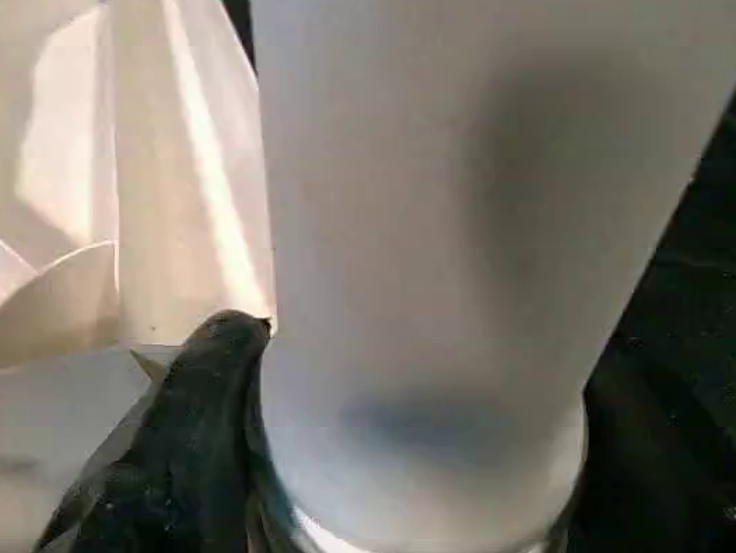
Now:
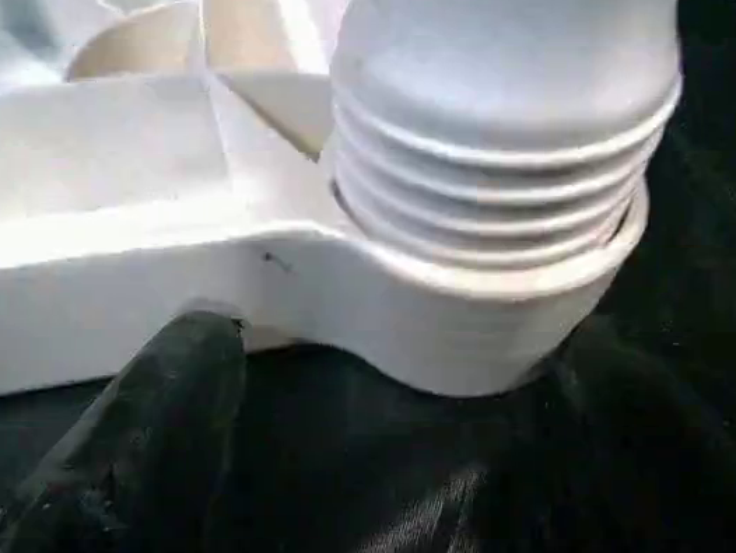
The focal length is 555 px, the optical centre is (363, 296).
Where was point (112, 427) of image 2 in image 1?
on the gripper
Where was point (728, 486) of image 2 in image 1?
on the gripper
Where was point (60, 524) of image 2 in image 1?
on the gripper
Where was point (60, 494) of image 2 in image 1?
on the gripper
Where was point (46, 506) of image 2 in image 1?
on the gripper
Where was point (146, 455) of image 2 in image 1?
on the gripper
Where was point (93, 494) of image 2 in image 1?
on the gripper
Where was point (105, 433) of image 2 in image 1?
on the gripper
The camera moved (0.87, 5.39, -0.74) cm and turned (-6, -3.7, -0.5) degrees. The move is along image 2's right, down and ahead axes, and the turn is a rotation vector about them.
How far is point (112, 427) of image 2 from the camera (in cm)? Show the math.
Same point in image 1: it moves with the camera, so can't triangulate
Estimated depth ≈ 6.7 cm
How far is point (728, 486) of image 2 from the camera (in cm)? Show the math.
Same point in image 1: it moves with the camera, so can't triangulate
Estimated depth ≈ 6.4 cm
